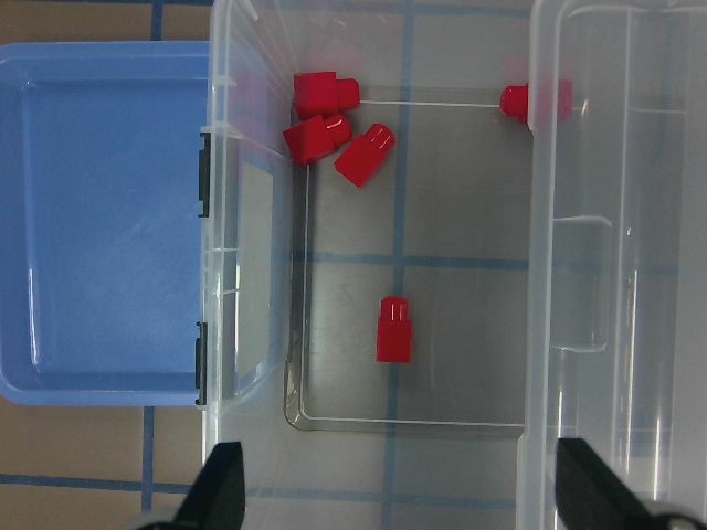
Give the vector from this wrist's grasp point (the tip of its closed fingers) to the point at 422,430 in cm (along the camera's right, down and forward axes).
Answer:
(5.1, 10.0, 33.4)

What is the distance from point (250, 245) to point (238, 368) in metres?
0.087

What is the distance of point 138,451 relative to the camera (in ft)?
1.645

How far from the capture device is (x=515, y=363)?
48.9cm

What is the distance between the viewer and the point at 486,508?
1.627ft

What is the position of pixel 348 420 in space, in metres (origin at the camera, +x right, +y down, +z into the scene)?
(-0.008, 0.148, 0.495)

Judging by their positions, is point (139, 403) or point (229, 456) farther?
point (139, 403)

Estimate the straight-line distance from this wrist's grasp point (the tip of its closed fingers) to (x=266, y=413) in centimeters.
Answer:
29.8

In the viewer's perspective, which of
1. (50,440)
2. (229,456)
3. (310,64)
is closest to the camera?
(229,456)

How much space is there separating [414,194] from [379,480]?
0.912 ft

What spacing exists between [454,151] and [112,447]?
438 mm

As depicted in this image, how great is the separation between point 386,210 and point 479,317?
0.445ft

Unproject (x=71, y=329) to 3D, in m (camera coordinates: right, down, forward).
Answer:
(-0.276, 0.060, 0.495)

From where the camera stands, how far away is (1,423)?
0.503 meters

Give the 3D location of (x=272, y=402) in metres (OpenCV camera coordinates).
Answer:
(-0.075, 0.120, 0.456)

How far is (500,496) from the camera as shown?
0.495 m

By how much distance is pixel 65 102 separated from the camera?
1.583 ft

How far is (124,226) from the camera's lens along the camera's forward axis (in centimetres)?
48.9

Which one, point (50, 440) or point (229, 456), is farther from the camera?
point (50, 440)

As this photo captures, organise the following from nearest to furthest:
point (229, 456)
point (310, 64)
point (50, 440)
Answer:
point (229, 456) → point (310, 64) → point (50, 440)

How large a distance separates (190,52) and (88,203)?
0.172 metres

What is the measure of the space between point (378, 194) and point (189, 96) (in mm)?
199

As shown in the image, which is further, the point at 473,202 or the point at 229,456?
the point at 473,202

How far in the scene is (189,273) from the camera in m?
0.490

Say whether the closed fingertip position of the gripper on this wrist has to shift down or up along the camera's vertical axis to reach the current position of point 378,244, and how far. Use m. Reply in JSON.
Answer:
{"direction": "up", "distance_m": 0.079}

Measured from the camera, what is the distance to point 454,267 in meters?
0.486

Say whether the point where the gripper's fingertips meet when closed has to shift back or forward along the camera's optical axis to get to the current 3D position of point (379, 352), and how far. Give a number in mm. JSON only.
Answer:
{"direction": "forward", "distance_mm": 294}
